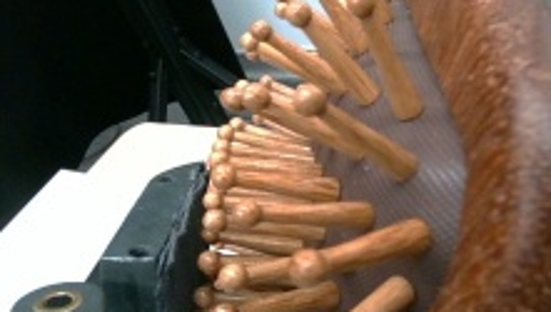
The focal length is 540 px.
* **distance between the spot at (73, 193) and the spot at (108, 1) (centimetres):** 111.3
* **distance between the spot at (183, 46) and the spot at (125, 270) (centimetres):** 147.8
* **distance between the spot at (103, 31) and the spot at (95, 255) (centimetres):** 119.1
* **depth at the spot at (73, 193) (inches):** 19.6
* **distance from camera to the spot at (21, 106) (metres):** 1.350
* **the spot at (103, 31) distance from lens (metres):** 1.483
